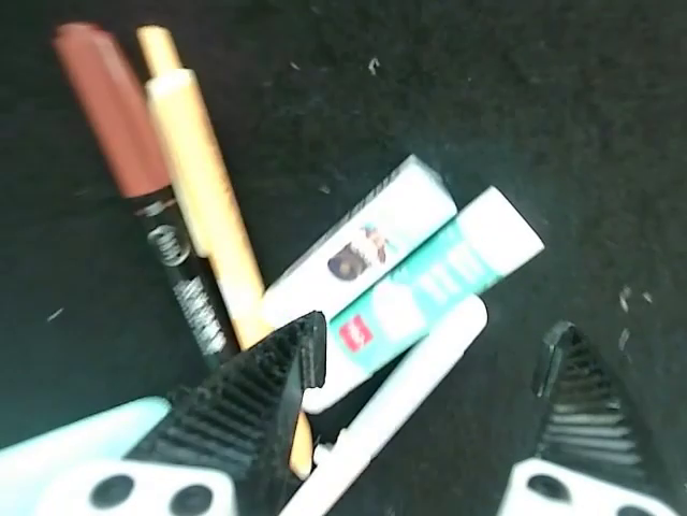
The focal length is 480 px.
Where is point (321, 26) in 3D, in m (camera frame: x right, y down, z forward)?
(-0.010, -0.062, 0.131)

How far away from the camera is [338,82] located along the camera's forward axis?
0.135 meters

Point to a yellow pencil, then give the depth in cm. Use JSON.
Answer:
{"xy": [210, 203], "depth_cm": 14.1}

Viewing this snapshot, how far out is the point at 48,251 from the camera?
0.159m

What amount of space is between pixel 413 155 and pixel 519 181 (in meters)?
0.031

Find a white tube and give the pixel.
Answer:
[359,246]

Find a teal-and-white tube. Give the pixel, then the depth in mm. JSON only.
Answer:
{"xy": [440, 280], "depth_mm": 134}

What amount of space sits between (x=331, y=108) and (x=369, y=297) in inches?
2.18

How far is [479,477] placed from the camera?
7.00 inches

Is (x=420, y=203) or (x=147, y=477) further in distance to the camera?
(x=420, y=203)

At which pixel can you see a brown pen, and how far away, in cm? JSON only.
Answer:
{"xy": [129, 183], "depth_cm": 13.9}

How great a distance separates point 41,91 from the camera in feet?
0.467

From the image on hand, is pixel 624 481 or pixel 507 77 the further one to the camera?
pixel 507 77

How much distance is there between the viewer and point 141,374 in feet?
0.567

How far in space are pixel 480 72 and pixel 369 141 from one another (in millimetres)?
35

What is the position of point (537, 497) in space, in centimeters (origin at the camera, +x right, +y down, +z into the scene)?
(2.7, 3.5, 7.2)

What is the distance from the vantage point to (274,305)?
0.489ft

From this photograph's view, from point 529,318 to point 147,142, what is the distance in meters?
0.127

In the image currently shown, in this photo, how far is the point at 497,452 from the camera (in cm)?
17.3

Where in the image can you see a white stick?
(402, 386)

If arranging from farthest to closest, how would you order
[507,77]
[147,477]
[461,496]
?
[461,496]
[507,77]
[147,477]

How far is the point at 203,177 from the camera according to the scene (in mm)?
139
